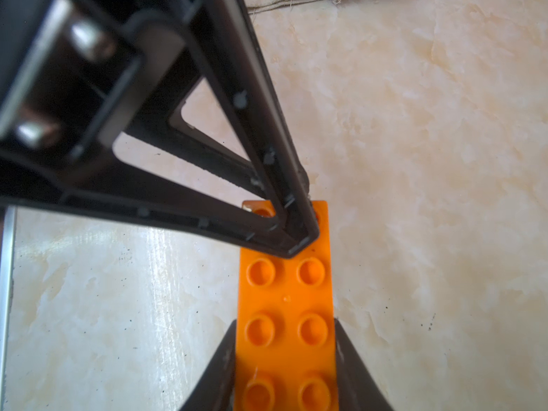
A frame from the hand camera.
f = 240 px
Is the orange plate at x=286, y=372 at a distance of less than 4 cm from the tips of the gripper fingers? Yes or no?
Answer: Yes.
